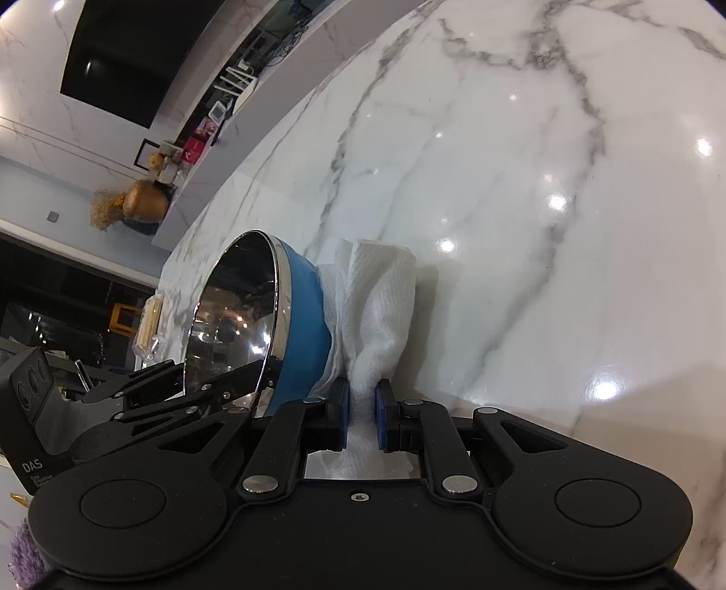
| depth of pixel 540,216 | 140 mm. |
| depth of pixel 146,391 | 211 mm. |
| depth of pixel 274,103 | 1297 mm. |
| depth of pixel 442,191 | 189 mm. |
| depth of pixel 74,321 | 2603 mm. |
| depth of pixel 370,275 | 138 mm. |
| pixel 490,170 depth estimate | 167 mm. |
